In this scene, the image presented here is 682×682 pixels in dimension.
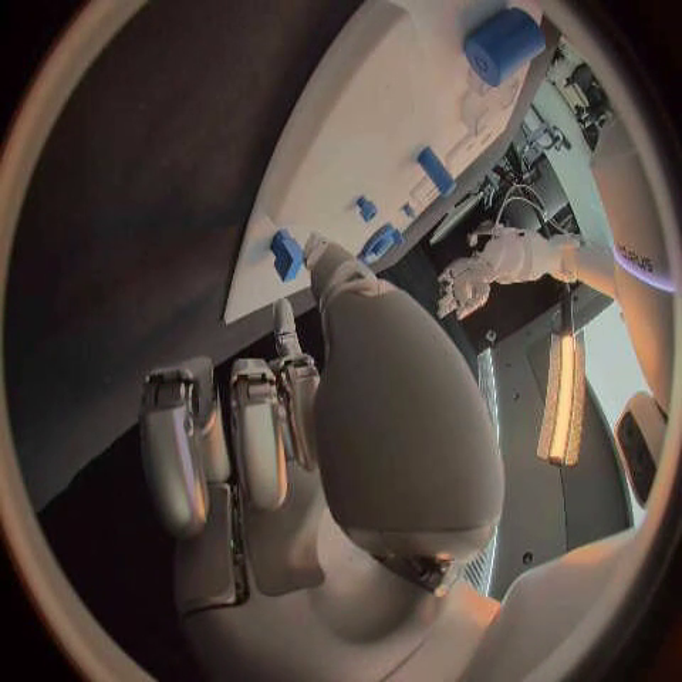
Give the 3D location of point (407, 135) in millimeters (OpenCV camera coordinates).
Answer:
(50, -115, 99)

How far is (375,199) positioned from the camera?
6.59 inches

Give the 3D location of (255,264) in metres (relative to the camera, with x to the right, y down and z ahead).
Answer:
(-0.065, -0.049, 0.142)

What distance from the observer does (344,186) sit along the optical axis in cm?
11.4

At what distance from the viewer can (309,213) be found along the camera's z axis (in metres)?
0.12

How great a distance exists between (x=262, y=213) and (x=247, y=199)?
12 mm

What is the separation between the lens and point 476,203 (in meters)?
1.16

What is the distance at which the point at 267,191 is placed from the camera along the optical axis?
0.09m

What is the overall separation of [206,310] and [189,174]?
0.11 meters

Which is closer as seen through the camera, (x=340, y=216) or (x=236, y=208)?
(x=236, y=208)

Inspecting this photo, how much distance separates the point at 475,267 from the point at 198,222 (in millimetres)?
461

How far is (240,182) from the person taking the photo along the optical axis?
8.2 cm

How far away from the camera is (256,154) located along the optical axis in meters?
0.07

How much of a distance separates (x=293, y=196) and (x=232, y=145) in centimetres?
4.0

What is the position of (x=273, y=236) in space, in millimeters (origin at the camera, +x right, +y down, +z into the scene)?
(-47, -62, 131)

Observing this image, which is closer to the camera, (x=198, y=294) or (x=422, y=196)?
(x=198, y=294)

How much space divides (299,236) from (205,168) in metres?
0.09

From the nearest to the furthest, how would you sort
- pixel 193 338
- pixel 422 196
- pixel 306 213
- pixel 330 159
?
pixel 330 159 < pixel 306 213 < pixel 193 338 < pixel 422 196

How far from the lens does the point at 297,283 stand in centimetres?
23.7

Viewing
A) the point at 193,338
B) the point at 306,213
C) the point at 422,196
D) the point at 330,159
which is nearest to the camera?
the point at 330,159

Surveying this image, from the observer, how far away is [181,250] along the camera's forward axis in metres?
0.08

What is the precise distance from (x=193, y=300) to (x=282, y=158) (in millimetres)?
106

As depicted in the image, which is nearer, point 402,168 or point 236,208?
point 236,208
